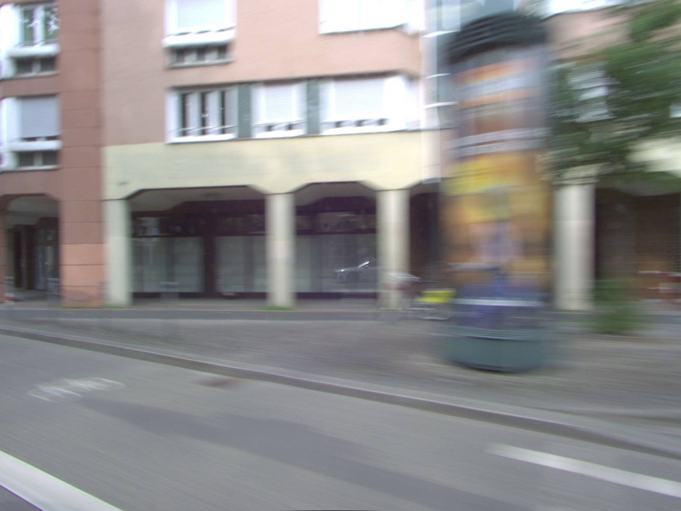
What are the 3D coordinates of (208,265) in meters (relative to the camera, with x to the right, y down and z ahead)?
(-4.73, 0.35, 14.82)

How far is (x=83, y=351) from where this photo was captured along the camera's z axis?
737cm

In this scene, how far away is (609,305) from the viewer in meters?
7.59

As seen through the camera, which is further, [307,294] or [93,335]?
[307,294]

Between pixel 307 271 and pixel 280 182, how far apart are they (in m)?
3.78

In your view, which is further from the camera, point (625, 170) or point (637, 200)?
point (637, 200)

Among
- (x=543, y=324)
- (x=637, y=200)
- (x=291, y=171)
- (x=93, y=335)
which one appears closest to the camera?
(x=543, y=324)

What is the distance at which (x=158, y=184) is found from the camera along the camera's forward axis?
39.8 feet

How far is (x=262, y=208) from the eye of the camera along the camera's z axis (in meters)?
14.6

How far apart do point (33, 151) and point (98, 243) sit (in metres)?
3.52

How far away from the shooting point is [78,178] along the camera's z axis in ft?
40.4

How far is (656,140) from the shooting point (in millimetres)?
6411

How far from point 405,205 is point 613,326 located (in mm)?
7392

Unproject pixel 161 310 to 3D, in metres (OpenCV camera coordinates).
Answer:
(-5.00, 1.47, 11.51)

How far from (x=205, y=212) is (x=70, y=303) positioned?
16.5 feet

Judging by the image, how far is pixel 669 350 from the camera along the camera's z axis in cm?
658

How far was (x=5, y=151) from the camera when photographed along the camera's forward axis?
12838mm

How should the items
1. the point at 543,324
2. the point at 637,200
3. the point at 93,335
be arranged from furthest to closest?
the point at 637,200
the point at 93,335
the point at 543,324

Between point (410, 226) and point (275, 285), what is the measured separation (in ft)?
16.1

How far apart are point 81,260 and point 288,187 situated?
21.8 feet

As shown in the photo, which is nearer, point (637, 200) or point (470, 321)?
point (470, 321)

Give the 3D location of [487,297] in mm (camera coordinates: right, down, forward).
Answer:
(1902, 517, 5450)

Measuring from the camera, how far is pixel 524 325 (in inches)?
189
